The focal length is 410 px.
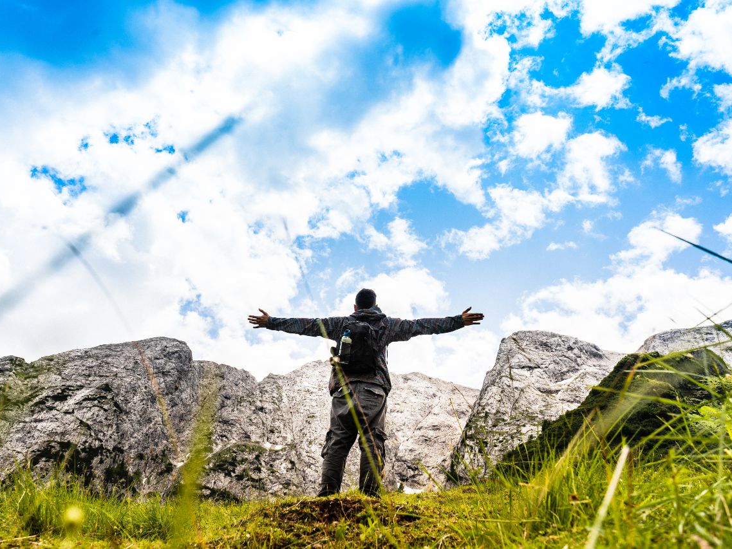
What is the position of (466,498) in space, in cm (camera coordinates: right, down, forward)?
(95, 214, 391)

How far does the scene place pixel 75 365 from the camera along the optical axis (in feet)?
42.1

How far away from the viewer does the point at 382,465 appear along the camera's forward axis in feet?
15.2

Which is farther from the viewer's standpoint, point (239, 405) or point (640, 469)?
point (239, 405)

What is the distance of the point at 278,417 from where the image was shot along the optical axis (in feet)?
53.2

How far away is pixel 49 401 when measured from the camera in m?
11.3

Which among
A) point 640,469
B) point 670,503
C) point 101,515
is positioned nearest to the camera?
point 670,503

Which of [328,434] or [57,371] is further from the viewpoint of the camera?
[57,371]

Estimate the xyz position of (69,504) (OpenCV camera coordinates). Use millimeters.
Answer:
(-2585, 2011, 3579)

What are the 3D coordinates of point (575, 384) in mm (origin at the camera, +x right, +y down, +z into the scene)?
(6246, 3306, 12272)

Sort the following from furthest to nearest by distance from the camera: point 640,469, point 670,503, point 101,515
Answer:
point 101,515, point 640,469, point 670,503

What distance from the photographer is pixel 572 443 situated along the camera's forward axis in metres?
2.64

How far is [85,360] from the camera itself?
517 inches

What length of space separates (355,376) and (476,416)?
655cm

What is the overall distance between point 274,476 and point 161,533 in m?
9.82

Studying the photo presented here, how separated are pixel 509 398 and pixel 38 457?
12.2 m

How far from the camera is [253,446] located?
14.3 m

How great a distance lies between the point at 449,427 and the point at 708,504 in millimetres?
15251

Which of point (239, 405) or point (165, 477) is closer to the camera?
point (165, 477)

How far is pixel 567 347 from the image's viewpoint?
15331 mm

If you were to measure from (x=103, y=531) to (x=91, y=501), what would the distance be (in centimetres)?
99

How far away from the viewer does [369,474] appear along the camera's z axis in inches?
210

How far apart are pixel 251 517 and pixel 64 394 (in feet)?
36.4
